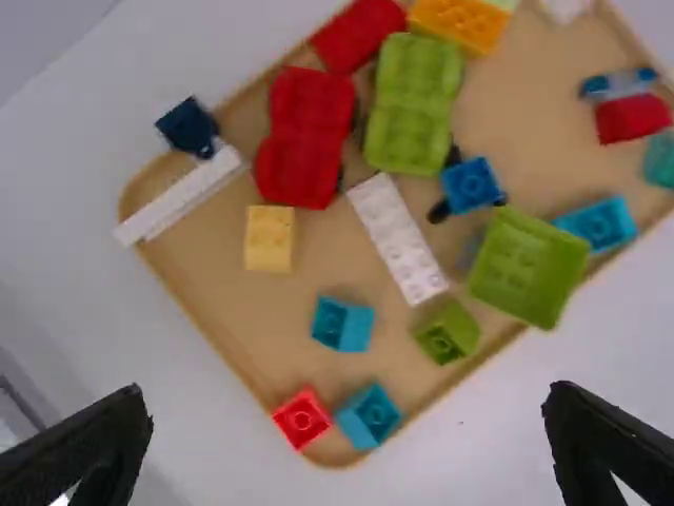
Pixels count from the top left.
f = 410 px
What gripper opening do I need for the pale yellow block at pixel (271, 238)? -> 1.4 inches or so.
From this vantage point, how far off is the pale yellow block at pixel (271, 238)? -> Roughly 11.3 inches from the viewpoint.
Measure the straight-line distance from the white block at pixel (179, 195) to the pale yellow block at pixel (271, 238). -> roughly 2.6 inches
